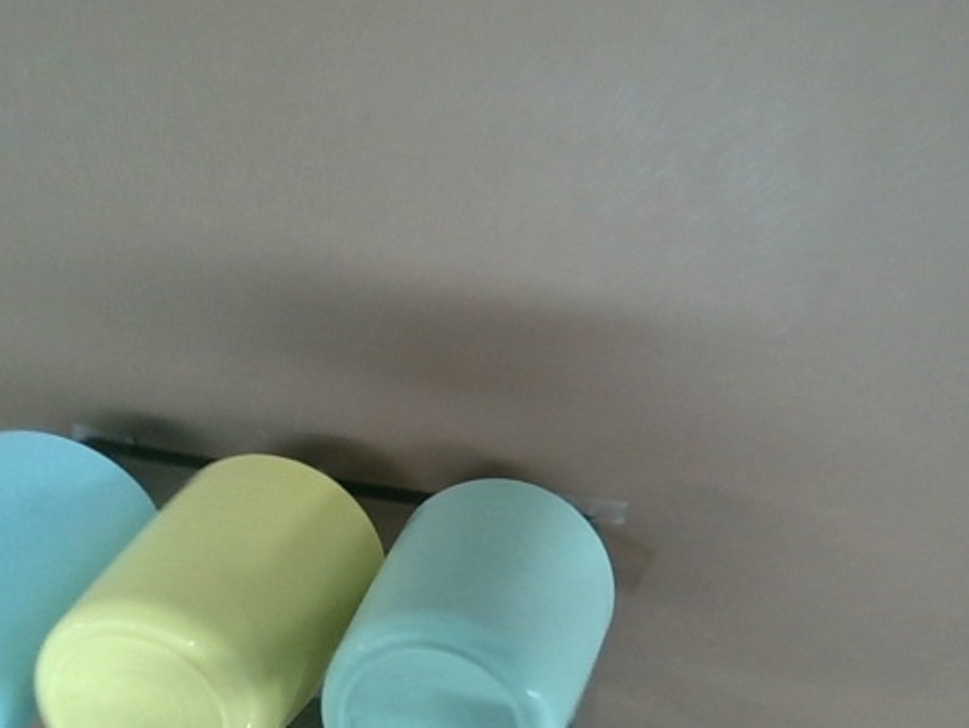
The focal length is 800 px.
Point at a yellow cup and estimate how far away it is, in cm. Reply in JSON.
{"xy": [205, 636], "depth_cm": 18.9}
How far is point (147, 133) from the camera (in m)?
0.307
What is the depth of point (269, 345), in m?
0.328
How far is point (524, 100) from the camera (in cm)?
29.5
